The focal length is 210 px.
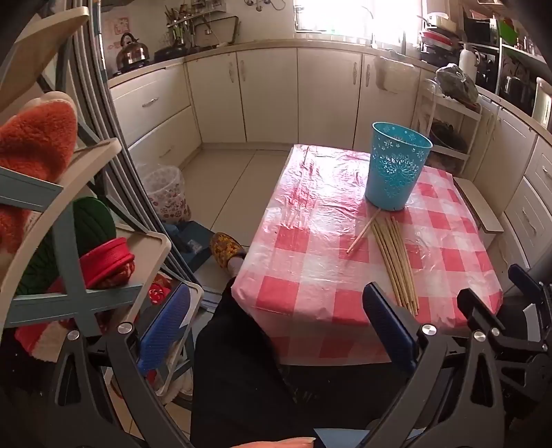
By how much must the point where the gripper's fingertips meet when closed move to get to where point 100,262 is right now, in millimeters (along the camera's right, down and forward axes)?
(-182, 6, 35)

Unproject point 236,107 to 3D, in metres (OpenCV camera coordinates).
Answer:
(-0.250, -0.775, 1.247)

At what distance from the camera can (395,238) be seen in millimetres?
358

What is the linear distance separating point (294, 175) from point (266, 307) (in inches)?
12.69

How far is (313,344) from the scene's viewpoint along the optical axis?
30.2 centimetres

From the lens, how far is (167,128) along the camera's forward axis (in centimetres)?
108.2

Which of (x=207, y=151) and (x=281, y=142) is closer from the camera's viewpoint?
(x=281, y=142)

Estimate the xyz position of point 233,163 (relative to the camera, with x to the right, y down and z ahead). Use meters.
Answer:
(-0.281, -0.414, 1.398)

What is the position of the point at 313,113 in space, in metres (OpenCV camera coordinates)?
(0.241, -0.688, 1.189)

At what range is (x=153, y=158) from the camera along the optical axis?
1.020 m

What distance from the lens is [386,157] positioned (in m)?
0.333

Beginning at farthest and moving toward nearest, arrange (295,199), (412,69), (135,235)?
(412,69), (295,199), (135,235)

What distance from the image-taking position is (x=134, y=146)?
0.857 metres

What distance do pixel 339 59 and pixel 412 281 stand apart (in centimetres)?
119.2

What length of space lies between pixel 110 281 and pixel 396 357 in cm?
25.6

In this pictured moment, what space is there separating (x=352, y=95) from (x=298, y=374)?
4.530 ft

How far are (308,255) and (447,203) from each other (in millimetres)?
414

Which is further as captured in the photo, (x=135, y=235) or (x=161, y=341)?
(x=135, y=235)

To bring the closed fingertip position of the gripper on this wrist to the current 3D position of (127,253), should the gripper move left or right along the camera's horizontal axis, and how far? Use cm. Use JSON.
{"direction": "left", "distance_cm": 17.1}

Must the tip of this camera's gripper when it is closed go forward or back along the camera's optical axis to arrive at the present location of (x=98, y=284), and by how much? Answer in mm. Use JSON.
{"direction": "forward", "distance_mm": 30}

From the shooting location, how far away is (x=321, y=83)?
1.029 m

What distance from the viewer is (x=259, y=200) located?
1126 millimetres

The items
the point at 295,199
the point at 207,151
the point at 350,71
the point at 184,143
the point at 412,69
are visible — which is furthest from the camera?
the point at 207,151

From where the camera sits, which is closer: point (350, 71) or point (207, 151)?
point (350, 71)

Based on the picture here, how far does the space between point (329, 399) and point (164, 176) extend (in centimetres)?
112.9

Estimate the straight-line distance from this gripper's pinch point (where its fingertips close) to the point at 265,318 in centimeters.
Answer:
18.8

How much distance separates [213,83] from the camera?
113.5 centimetres
